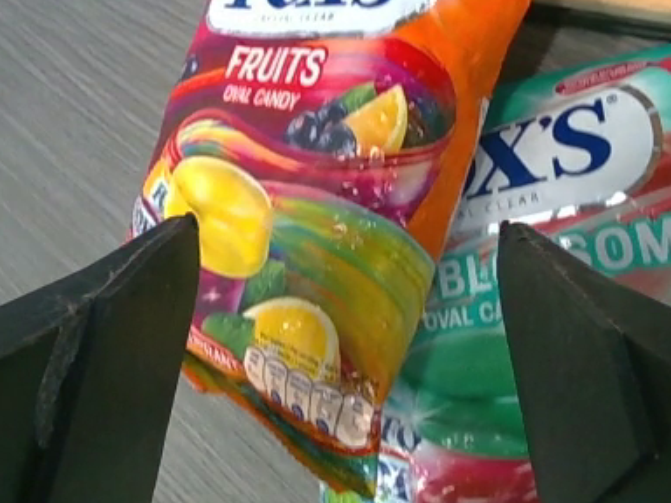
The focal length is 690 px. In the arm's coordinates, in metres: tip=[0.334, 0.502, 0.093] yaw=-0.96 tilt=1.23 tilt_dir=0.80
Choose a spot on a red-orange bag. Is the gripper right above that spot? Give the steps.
Red-orange bag: at (320, 161)
Where the gripper would land: (369, 250)
Gap right in the picture ≈ -0.013 m
Gap up in the picture ≈ 0.022 m
Picture right, in the arm's axes = (cos(yaw), sin(yaw)) = (cos(-0.96), sin(-0.96)) = (0.574, -0.819)
Picture up, in the arm's axes = (-sin(yaw), cos(yaw)) = (0.819, 0.574)
Move = gap right × picture right + gap up × picture up = -0.013 × (0.574, -0.819) + 0.022 × (0.819, 0.574) = (0.011, 0.023) m
Target = tip + move = (0.334, 0.502) + (0.011, 0.023) = (0.345, 0.525) m
Length of the move = √(0.011² + 0.023²) = 0.025 m
Lined up (within 0.02 m)? 0.025 ≥ 0.02, so no
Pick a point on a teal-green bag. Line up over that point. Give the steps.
Teal-green bag: at (581, 231)
Where the gripper would land: (369, 250)
Gap right in the picture ≈ 0.044 m
Gap up in the picture ≈ 0.004 m
Picture right, in the arm's axes = (cos(yaw), sin(yaw)) = (cos(-0.96), sin(-0.96)) = (0.574, -0.819)
Picture up, in the arm's axes = (-sin(yaw), cos(yaw)) = (0.819, 0.574)
Move = gap right × picture right + gap up × picture up = 0.044 × (0.574, -0.819) + 0.004 × (0.819, 0.574) = (0.029, -0.034) m
Target = tip + move = (0.334, 0.502) + (0.029, -0.034) = (0.363, 0.468) m
Length of the move = √(0.029² + (-0.034)²) = 0.045 m
Lined up to begin with (within 0.02 m)? 0.045 ≥ 0.02, so no
